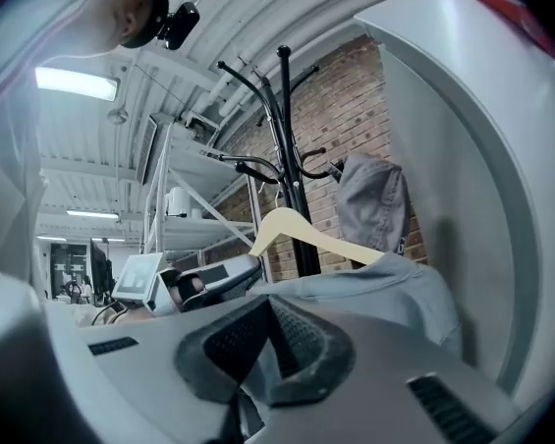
So how far away from us is the spot at pixel column 240, row 177 in this picture?
A) 1201 mm
B) 645 mm
C) 346 mm
D) 186 mm
A

How far are the spot at pixel column 355, row 224 and the spot at pixel column 305, row 103 from each other?
A) 2365 mm
B) 1159 mm
C) 568 mm
B

So how far away from us is the spot at pixel column 381, row 109 in this picture?
A) 2134 mm
B) 618 mm
C) 333 mm
D) 1149 mm
B

I need the actual distance from the spot at pixel column 249, row 128 to the spot at pixel column 381, row 109, not the on-screen one.
A) 565 mm
B) 271 mm
C) 130 mm
D) 1178 mm
D

From where the camera stands, is the spot at pixel column 305, row 103 or the spot at pixel column 355, row 224 closer?
A) the spot at pixel column 305, row 103
B) the spot at pixel column 355, row 224
B

the depth at the spot at pixel column 148, row 285?
A) 133 mm
B) 193 mm
A

How far do you reckon the spot at pixel column 391, row 161 is from the spot at pixel column 240, row 177?
A) 524 mm
B) 259 mm
C) 1060 mm
C

